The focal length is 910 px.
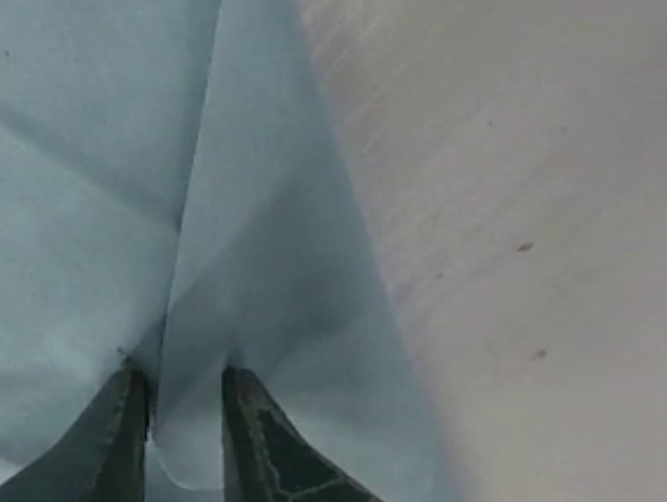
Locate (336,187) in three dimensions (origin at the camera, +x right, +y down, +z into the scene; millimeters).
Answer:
(0, -9, 138)

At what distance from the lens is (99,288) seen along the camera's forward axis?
0.138m

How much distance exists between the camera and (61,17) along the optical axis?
0.120 meters

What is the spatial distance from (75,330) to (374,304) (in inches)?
1.88

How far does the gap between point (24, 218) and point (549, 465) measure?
0.334ft

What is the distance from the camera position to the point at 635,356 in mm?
161

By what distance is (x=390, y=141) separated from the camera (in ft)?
0.447

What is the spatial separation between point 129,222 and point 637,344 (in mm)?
87

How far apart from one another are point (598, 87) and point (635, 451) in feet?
0.227

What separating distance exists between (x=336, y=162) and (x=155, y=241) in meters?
0.030

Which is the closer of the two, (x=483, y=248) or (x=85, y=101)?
(x=85, y=101)

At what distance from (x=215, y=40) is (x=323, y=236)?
3.4 centimetres

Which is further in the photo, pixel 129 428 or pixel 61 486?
pixel 129 428

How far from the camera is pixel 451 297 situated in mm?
150

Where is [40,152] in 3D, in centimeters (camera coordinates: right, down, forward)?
(-4.2, -1.4, 12.8)

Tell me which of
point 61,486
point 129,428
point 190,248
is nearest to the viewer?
point 61,486

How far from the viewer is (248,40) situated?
126 millimetres

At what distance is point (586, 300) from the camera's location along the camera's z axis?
6.07 inches

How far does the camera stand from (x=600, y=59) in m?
0.136

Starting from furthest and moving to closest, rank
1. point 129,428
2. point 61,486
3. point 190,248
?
point 190,248 → point 129,428 → point 61,486

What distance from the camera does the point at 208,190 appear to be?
13.5cm

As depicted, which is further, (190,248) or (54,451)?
(190,248)

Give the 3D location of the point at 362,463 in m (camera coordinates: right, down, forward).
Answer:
(0.005, 0.037, 0.161)
